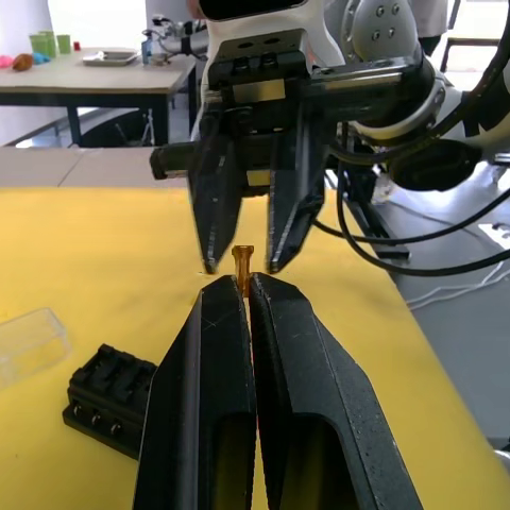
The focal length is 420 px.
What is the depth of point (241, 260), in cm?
10.5
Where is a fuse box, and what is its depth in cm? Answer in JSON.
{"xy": [111, 395], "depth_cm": 21.9}
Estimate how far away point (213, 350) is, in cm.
6.7
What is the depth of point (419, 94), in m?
0.257
